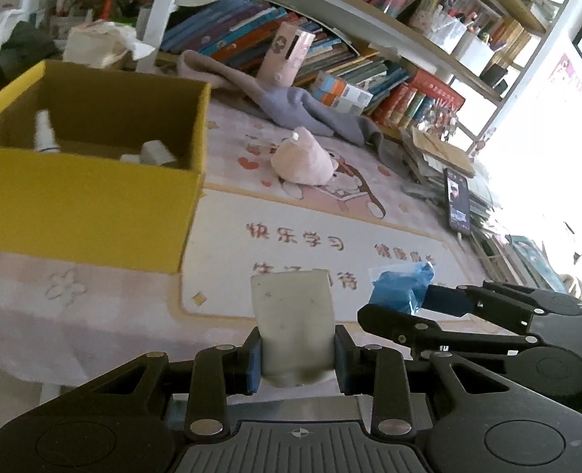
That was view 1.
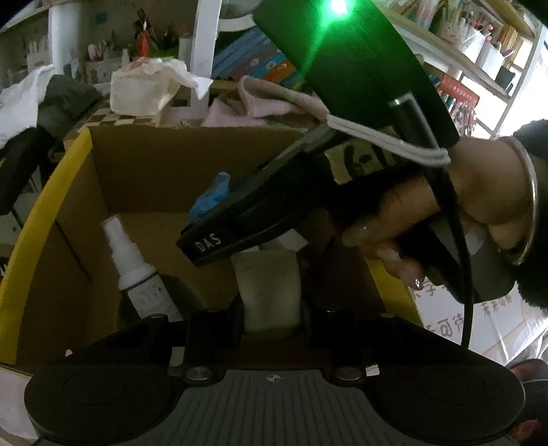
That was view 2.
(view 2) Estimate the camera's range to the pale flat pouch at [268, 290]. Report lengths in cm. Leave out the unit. 11.2
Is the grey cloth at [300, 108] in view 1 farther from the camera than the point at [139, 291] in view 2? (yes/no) yes
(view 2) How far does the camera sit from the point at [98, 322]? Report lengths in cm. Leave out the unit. 18.8
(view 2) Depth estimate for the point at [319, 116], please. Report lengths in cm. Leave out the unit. 45.9
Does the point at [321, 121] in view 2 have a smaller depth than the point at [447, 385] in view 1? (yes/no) no
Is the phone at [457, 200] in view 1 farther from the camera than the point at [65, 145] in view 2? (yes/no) yes
